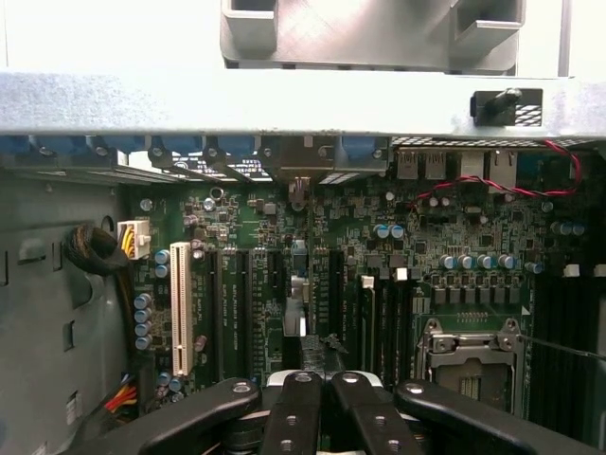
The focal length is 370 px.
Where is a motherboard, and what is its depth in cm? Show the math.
Pixel: (409, 275)
Endpoints: (135, 274), (533, 285)
Size in pixels = √((533 − 135)² + (285 − 274)²) = 398 px
True size ≈ 27.3 cm
Distance from the camera = focal length × true size / size in pixels = 370 × 27.3 / 398 = 25.4 cm
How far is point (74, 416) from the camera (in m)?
0.195
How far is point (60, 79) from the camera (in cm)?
9.4
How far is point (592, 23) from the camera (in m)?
0.265
